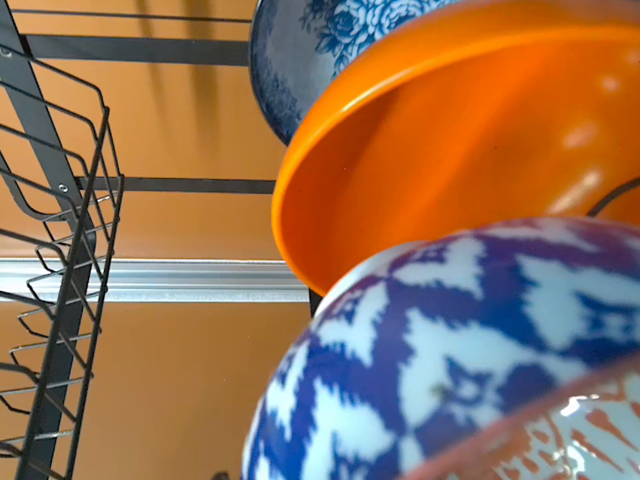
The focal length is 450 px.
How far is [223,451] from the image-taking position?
0.554m

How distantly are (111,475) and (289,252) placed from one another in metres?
0.514

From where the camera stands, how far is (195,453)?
1.789ft

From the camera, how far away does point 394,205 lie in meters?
0.161

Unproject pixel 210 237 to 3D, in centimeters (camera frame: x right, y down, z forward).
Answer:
(-14.6, -0.3, 58.1)

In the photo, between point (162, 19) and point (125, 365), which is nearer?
point (162, 19)

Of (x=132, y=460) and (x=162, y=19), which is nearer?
(x=162, y=19)

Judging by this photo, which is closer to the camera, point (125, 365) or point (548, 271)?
point (548, 271)

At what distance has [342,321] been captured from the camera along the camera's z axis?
0.074 m

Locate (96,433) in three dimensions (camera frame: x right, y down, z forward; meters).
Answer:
(-0.279, 0.225, 0.528)

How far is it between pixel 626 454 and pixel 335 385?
0.092m

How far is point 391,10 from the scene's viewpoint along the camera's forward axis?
0.647 ft

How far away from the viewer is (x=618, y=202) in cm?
13.8

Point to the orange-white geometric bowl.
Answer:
(526, 403)

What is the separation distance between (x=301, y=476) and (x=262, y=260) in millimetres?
589

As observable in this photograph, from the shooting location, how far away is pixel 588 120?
13.0cm

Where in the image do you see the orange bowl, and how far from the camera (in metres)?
(526,123), 0.139 metres

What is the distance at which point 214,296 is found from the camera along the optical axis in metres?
0.639

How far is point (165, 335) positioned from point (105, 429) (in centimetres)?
13.2
